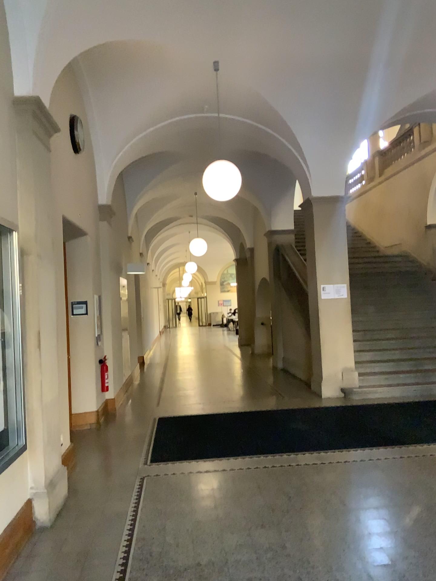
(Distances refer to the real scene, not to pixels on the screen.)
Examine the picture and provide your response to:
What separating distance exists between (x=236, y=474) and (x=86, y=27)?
4276 millimetres

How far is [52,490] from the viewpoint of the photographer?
3.85 m

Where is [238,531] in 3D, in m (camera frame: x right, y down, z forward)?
(0.15, 1.72, 3.37)

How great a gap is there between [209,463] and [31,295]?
248 centimetres

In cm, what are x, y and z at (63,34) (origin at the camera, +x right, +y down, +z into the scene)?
(-131, -213, 413)

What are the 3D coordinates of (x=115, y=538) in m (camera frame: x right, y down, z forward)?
(-0.70, 1.76, 3.36)

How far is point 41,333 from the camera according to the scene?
3729 mm

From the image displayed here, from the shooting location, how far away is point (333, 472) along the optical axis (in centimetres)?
443

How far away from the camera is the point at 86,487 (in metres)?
4.30

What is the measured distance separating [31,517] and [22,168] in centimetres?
260

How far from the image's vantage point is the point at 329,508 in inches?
145

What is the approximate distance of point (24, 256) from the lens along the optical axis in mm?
3545

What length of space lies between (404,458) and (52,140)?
4.40m

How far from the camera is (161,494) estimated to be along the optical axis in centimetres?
405

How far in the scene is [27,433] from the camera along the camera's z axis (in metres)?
3.30

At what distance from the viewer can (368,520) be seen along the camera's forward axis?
3.46 meters
